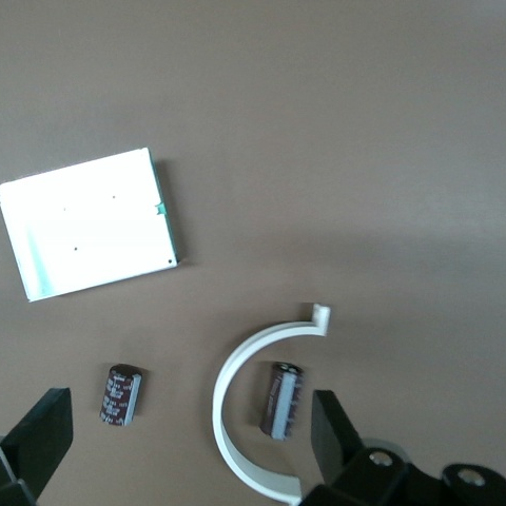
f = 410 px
In real life, one of the capacitors is about 5.3 cm long.
The physical width of one of the capacitors comes out to 3.0 cm.
The capacitors sit 35.8 cm from the camera.
